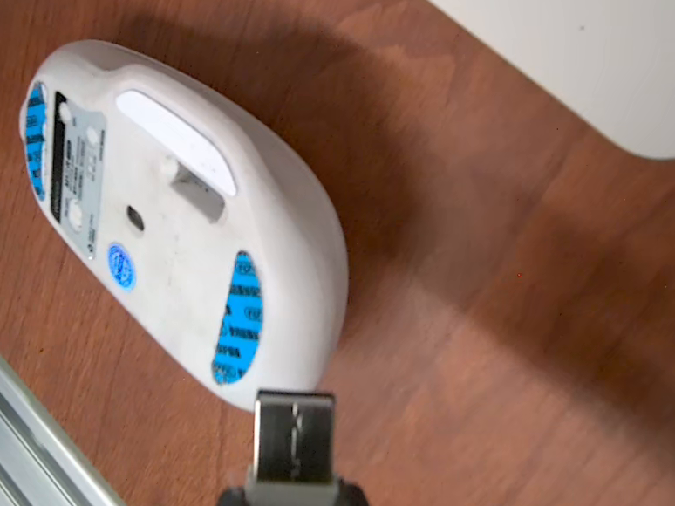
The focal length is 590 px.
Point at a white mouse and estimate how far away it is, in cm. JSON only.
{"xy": [189, 208], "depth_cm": 12.7}
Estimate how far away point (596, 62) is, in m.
0.107
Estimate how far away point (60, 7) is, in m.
0.189
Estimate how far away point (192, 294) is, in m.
0.132
